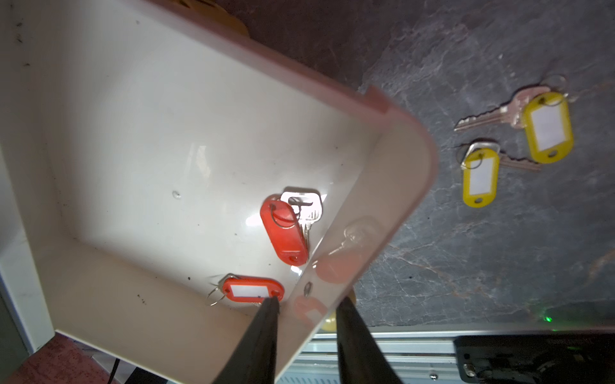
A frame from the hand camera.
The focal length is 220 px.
(1) what depth is pixel column 557, row 311 at
A rough figure will do.
Solution: 0.21 meters
(2) what depth is pixel column 543, row 226 at
A rough figure will do.
Solution: 0.18 meters
(3) what depth is pixel column 75, row 198 at
A rough figure will do.
Solution: 0.15 meters
